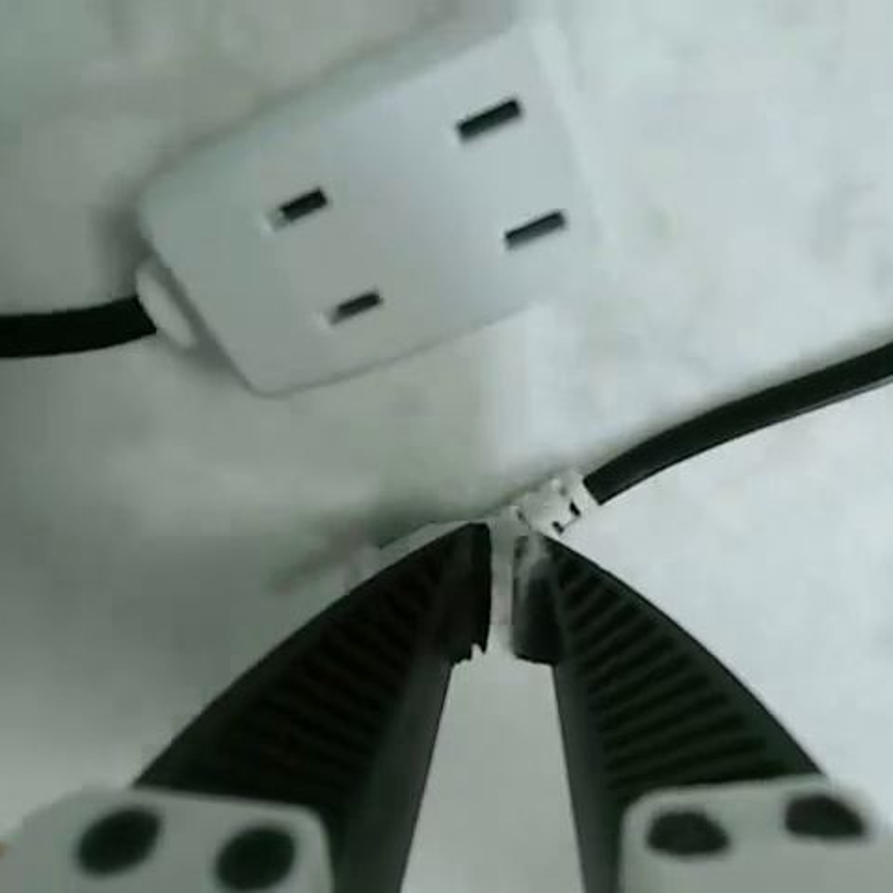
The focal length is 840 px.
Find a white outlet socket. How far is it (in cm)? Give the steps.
Pixel: (373, 205)
Endpoints: (193, 308), (570, 125)
Apparent size = sqrt((570 - 193)^2 + (308 - 125)^2) = 419 px
Actual size: about 5.4 cm
Distance from the camera = focal length * actual size / apparent size = 840 * 5.4 / 419 = 10.8 cm
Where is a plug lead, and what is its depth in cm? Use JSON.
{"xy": [862, 373], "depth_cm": 12.7}
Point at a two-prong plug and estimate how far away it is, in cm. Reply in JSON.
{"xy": [551, 499], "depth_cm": 13.8}
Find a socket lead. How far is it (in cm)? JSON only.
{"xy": [26, 332], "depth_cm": 12.1}
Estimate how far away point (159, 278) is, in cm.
11.6
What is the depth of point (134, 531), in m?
0.142
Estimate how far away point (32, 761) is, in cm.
17.2
